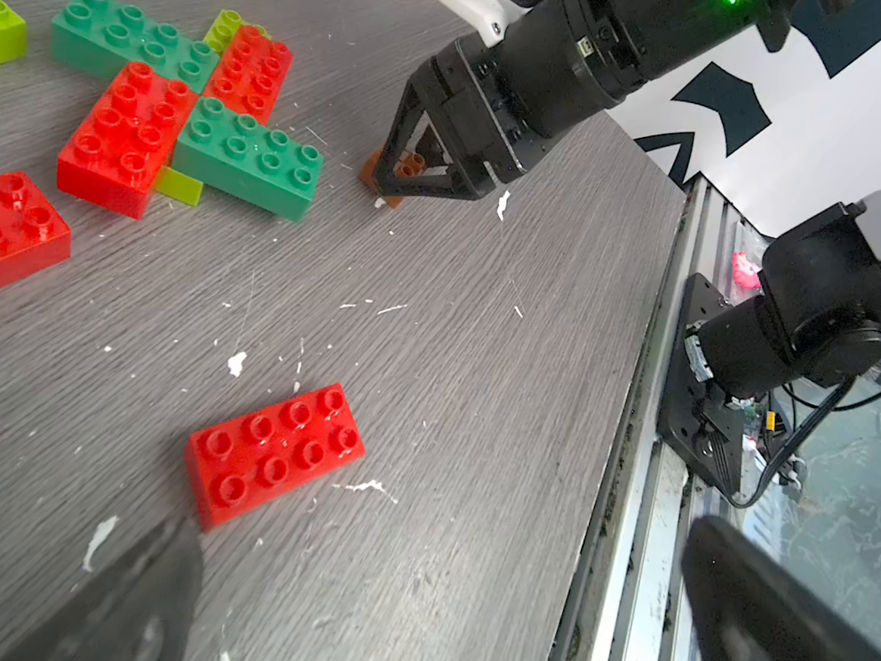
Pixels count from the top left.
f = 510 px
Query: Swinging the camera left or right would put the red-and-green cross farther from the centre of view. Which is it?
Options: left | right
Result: right
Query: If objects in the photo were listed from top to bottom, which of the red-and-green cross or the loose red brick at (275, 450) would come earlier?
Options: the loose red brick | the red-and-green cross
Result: the red-and-green cross
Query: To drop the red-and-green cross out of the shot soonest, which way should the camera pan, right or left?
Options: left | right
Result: right
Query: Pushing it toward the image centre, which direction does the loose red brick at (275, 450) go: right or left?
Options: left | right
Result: right
